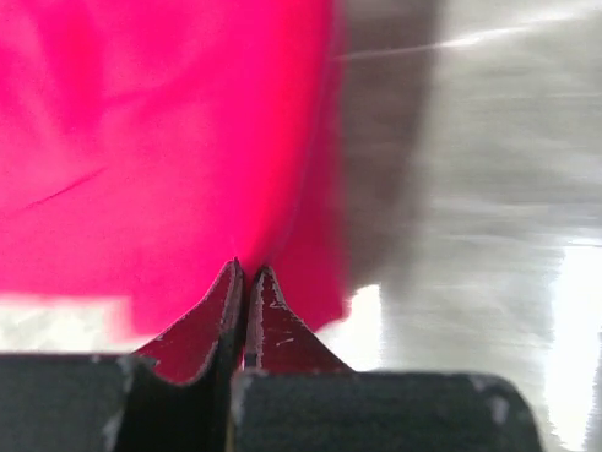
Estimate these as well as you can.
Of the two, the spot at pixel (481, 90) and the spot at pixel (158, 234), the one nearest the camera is the spot at pixel (481, 90).
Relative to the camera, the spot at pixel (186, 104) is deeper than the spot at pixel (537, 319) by 1.6 inches.
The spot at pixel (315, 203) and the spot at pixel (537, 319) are 4.1 inches apart.
